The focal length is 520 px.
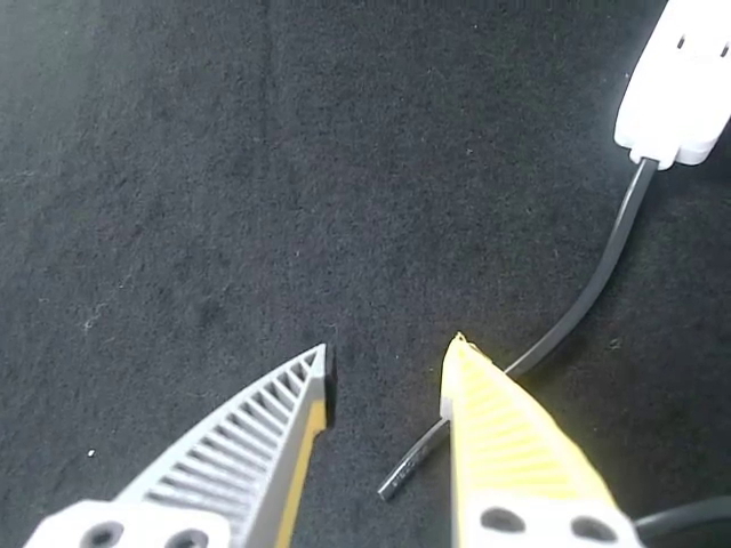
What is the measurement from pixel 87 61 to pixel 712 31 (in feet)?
0.94

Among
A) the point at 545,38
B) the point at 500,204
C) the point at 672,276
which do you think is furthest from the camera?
the point at 545,38

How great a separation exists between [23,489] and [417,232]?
0.18 metres

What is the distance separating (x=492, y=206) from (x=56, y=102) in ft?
0.78

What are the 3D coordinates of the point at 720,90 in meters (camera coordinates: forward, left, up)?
(0.153, -0.109, 0.053)

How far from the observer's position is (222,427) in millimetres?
97

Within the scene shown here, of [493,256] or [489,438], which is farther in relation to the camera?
[493,256]

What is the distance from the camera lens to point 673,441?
144mm

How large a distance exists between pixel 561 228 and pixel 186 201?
153 millimetres

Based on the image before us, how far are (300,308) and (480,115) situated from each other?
0.10m

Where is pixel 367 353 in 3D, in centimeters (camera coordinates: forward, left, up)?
(17.9, -0.5, -2.9)

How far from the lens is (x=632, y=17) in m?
0.20

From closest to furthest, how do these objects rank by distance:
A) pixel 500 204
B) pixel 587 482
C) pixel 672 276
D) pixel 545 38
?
pixel 587 482, pixel 672 276, pixel 500 204, pixel 545 38

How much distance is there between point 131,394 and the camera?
0.20 metres

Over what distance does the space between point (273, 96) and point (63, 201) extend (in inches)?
4.46

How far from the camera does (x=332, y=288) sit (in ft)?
0.63

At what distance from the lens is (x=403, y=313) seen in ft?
0.59

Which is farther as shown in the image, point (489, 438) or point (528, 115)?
point (528, 115)

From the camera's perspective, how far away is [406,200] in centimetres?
19.6

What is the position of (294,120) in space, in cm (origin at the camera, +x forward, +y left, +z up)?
(22.7, 2.6, 6.4)

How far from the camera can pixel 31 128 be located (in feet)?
0.91

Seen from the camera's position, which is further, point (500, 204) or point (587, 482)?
point (500, 204)

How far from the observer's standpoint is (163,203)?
23.1 cm
